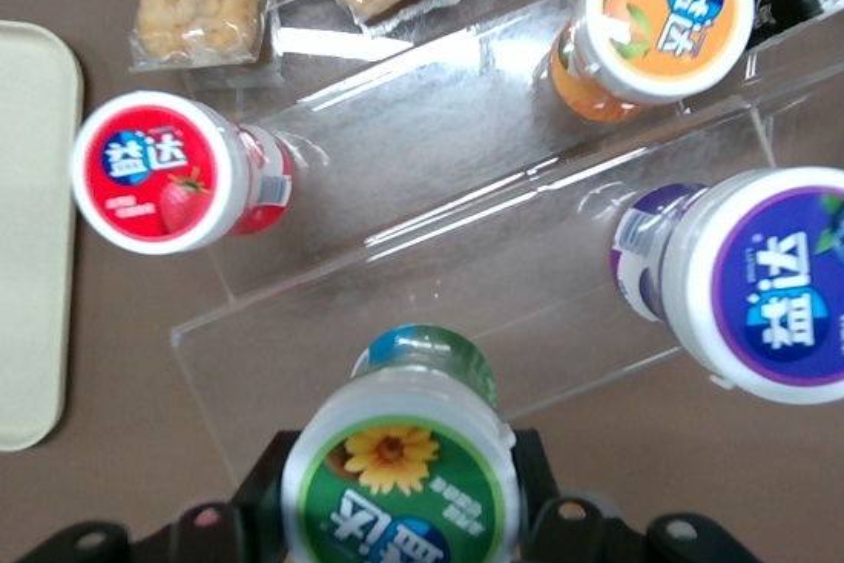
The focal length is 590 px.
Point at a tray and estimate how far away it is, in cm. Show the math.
Pixel: (14, 72)
Edges: (16, 22), (16, 448)
Size in the image = 448 − 22 = 426 px
True size ≈ 26.7 cm
Depth = focal length × true size / size in the image = 590 × 26.7 / 426 = 37.0 cm
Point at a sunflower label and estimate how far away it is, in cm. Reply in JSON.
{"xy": [399, 500], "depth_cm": 12.7}
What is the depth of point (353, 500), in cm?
12.7
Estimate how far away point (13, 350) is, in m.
0.375
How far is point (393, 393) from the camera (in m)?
0.129
